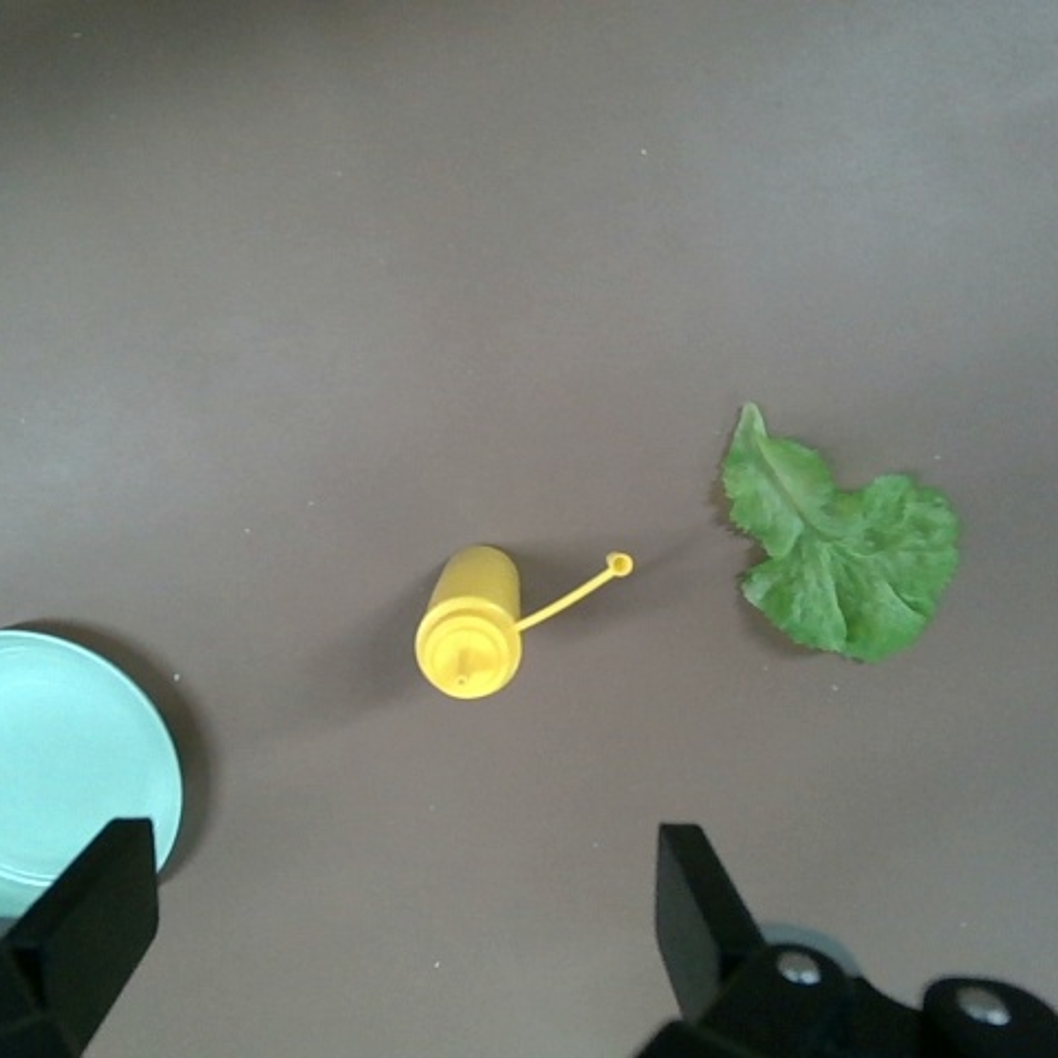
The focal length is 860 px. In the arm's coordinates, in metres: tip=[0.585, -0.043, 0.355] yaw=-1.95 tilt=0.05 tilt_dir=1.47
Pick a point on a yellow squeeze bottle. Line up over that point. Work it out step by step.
Yellow squeeze bottle: pixel (472, 629)
Where the gripper would land: (467, 600)
Offset right in the image ≈ 0.002 m
Offset up in the image ≈ -0.009 m
Image right, in the arm's axes = (cos(yaw), sin(yaw)) = (cos(-1.95), sin(-1.95)) = (-0.370, -0.929)
Image up, in the arm's axes = (-sin(yaw), cos(yaw)) = (0.929, -0.370)
Move = offset right × image right + offset up × image up = 0.002 × (-0.370, -0.929) + (-0.009) × (0.929, -0.370) = (-0.009, 0.001) m
Goal = tip + move = (0.585, -0.043) + (-0.009, 0.001) = (0.576, -0.042) m
Length of the move = √((-0.009)² + 0.001²) = 0.009 m
Lined up to begin with (within 0.02 m)? 0.009 < 0.02, so yes
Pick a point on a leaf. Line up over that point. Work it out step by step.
Leaf: pixel (858, 567)
Where the gripper would land: (467, 600)
Offset right in the image ≈ 0.223 m
Offset up in the image ≈ -0.007 m, after correcting for the viewing angle (in raw pixels, the point is above the landing spot)
Image right, in the arm's axes = (cos(yaw), sin(yaw)) = (cos(-1.95), sin(-1.95)) = (-0.370, -0.929)
Image up, in the arm's axes = (-sin(yaw), cos(yaw)) = (0.929, -0.370)
Move = offset right × image right + offset up × image up = 0.223 × (-0.370, -0.929) + (-0.007) × (0.929, -0.370) = (-0.089, -0.205) m
Goal = tip + move = (0.585, -0.043) + (-0.089, -0.205) = (0.496, -0.248) m
Length of the move = √((-0.089)² + (-0.205)²) = 0.223 m
Lined up to begin with (within 0.02 m)? 0.223 ≥ 0.02, so no
